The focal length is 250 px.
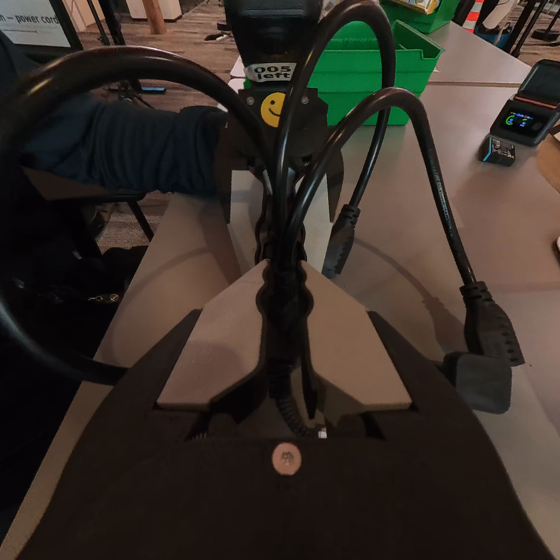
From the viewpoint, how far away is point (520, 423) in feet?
0.551

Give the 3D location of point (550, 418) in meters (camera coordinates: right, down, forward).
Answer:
(0.190, 0.097, 0.169)

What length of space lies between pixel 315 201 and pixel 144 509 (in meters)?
0.186

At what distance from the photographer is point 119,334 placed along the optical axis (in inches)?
8.33

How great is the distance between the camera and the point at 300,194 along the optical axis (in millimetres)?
130

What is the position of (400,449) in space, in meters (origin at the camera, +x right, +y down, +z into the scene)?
(0.025, 0.035, 0.050)

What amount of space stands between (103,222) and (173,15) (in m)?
4.932

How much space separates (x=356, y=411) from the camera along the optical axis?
62mm

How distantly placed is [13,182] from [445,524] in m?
0.435

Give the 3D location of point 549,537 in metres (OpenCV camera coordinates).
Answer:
(0.152, 0.145, 0.134)

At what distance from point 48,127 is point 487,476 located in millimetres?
448

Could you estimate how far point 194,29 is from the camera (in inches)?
159.82

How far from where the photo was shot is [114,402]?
6.4cm

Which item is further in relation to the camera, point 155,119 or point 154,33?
point 154,33

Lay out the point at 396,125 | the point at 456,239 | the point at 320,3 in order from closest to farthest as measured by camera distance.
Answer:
the point at 320,3
the point at 456,239
the point at 396,125

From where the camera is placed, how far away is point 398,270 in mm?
250

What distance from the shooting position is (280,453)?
0.051 meters

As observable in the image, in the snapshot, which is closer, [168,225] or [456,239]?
[456,239]

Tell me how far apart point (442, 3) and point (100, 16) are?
445.9cm

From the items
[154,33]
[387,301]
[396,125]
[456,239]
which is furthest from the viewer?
[154,33]

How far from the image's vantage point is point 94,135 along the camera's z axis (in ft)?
1.033

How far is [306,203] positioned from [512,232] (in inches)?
11.60

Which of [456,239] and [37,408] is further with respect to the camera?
[37,408]
